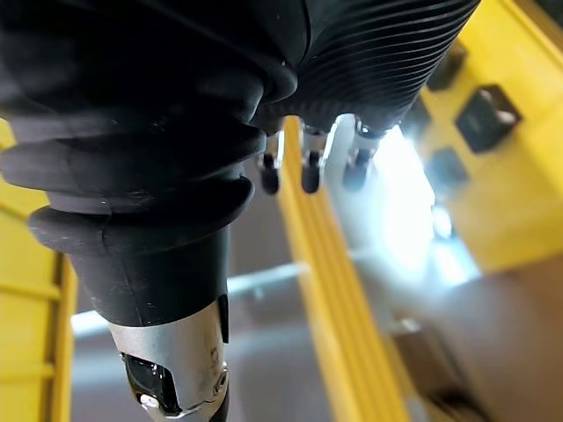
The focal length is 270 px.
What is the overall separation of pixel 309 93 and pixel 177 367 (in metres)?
0.098

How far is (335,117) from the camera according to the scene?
0.117 metres

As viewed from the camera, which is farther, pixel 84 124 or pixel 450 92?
pixel 450 92

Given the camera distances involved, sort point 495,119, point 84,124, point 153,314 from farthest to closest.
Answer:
point 495,119
point 153,314
point 84,124

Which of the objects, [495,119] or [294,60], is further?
[495,119]

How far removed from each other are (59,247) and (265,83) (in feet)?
0.195

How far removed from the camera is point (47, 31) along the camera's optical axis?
0.133 ft

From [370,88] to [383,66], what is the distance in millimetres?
11

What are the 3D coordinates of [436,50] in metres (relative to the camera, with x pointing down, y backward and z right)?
(-0.054, -0.084, 0.051)

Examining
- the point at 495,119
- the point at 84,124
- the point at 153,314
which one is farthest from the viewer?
the point at 495,119

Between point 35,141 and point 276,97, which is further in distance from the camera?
point 276,97

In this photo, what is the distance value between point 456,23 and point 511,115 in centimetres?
61.5

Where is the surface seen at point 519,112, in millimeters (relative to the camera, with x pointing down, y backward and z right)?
(-206, -498, 463)

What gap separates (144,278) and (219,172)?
3.0 centimetres

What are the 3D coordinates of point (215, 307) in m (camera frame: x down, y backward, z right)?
(0.026, -0.081, -0.018)

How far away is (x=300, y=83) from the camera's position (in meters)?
0.093

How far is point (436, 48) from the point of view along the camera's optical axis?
0.083 meters

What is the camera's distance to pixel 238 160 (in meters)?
0.063

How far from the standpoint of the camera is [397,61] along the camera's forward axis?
8.3cm

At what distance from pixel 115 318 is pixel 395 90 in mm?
115

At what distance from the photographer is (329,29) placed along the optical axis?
0.070m

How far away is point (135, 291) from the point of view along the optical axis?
0.209 ft

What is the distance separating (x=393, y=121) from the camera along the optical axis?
0.409 ft
